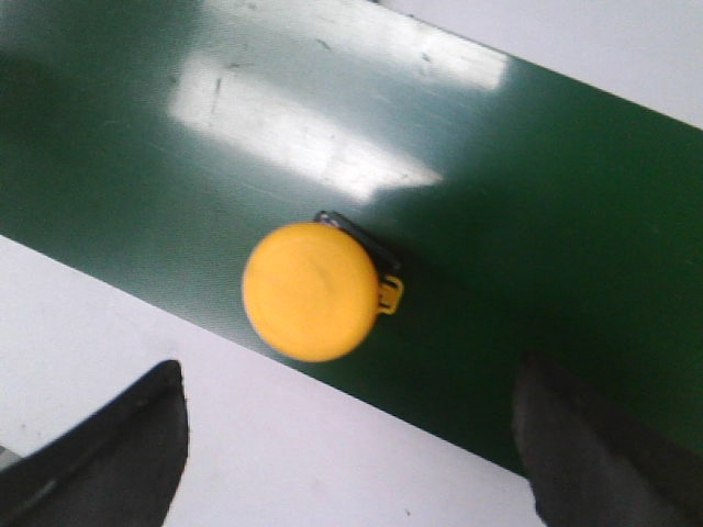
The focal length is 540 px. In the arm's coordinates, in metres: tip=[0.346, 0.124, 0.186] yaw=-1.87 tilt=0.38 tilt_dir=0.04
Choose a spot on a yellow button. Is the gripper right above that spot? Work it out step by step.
Yellow button: at (311, 279)
Going straight down, the gripper lands at: (388, 328)
Error right in the picture: about -0.018 m
Error up in the picture: about 0.024 m
Picture right, in the arm's axes = (cos(yaw), sin(yaw)) = (cos(-1.87), sin(-1.87)) = (-0.295, -0.956)
Picture up, in the arm's axes = (-sin(yaw), cos(yaw)) = (0.956, -0.295)
Move = error right * picture right + error up * picture up = -0.018 * (-0.295, -0.956) + 0.024 * (0.956, -0.295) = (0.028, 0.010) m
New position = tip + move = (0.346, 0.124) + (0.028, 0.010) = (0.374, 0.134) m
Distance to move = sqrt(0.028^2 + 0.010^2) = 0.030 m
Lined up (within 0.02 m)? 0.030 >= 0.02, so no
